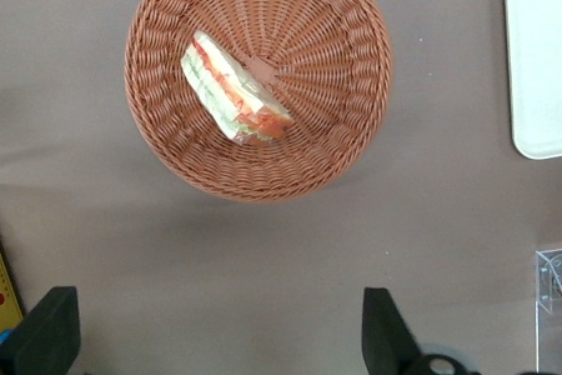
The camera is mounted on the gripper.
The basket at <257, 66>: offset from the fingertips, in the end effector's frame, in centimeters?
The TCP reaches the basket at <257, 66> after a tool-frame translation of 1.1 cm to the right, 6.9 cm up and 42.2 cm forward.
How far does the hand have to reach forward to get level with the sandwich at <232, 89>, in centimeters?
33.4 cm or so.
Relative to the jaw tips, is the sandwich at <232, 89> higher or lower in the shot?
In the shot, the sandwich at <232, 89> appears higher than the jaw tips.
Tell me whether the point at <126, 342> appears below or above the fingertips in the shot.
In the shot, the point at <126, 342> is below the fingertips.
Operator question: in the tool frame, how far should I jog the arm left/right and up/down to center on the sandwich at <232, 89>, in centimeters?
Shift 1.4 cm to the left and 4.9 cm up.
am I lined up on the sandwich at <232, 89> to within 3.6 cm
no
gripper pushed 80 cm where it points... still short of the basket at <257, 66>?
no
